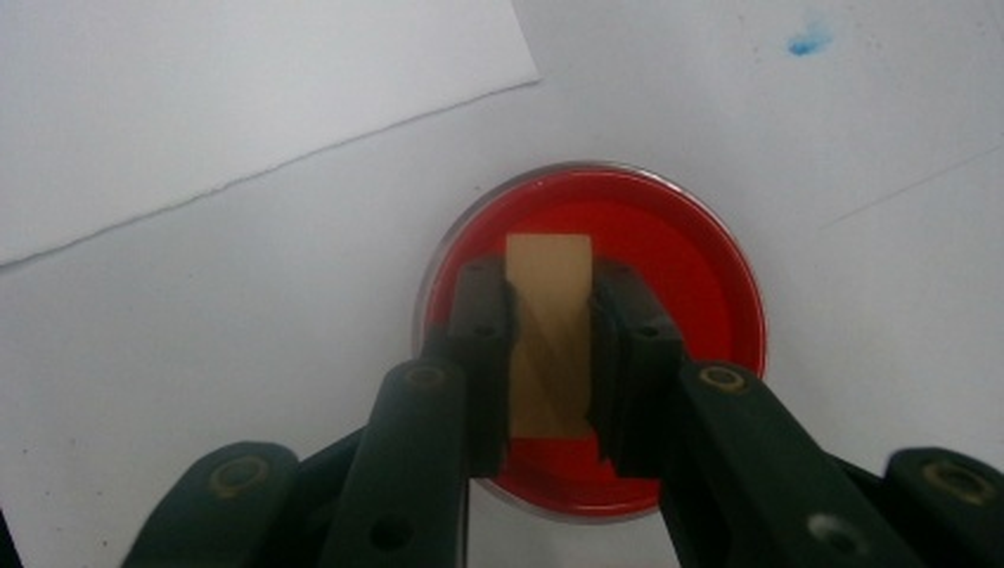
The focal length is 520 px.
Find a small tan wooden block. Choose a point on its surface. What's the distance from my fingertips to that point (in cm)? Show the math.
Where the fingertips would meet: at (541, 313), depth ≈ 11.2 cm
Small tan wooden block: at (548, 259), depth ≈ 9.3 cm
Ahead = object depth - fingertip depth = 9.3 - 11.2 = -1.9 cm
Right of the fingertips ≈ 0.0 cm
Down from the fingertips ≈ -1.1 cm
Distance = √(ahead² + right² + down²) = √((-1.9)² + 0.0² + (-1.1)²) = 2.2 cm
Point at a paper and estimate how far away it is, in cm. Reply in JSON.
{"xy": [169, 98], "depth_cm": 12.3}
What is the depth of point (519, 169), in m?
0.128
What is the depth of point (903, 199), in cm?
13.6
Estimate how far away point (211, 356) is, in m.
0.120
